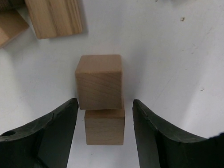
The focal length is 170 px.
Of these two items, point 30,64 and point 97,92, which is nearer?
point 97,92

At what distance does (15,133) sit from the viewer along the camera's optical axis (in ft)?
0.25

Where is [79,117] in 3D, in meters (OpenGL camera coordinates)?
(-0.030, -0.031, -0.164)

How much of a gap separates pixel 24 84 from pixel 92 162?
0.381 ft

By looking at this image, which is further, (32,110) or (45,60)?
(32,110)

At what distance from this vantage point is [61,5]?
0.10m

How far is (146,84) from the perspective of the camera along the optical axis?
0.15 meters

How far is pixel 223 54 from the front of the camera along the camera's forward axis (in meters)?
0.13

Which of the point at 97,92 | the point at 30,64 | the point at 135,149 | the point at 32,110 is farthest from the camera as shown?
the point at 135,149

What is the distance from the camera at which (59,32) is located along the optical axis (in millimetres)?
110

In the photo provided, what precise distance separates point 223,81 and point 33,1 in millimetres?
154

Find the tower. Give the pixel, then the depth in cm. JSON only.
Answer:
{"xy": [98, 81], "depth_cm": 11.1}

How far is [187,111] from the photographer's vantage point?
0.529ft

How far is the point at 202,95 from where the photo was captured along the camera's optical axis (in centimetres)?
15.2

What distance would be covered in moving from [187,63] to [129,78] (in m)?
0.05

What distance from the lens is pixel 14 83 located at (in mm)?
146

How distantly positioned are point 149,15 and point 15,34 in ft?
0.29

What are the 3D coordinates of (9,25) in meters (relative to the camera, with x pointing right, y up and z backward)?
(-0.062, 0.035, -0.102)
